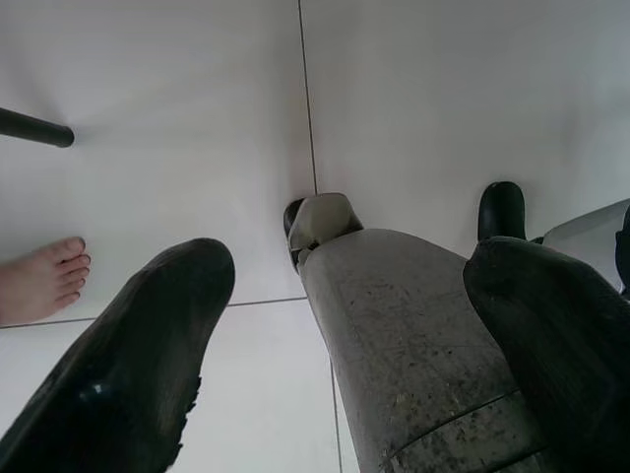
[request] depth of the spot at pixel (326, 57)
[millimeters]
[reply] 565 millimeters
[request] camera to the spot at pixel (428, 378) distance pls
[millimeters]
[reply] 99 millimeters
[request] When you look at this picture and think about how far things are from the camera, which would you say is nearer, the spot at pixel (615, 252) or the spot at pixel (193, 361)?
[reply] the spot at pixel (193, 361)
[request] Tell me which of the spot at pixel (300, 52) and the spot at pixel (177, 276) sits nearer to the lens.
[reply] the spot at pixel (177, 276)
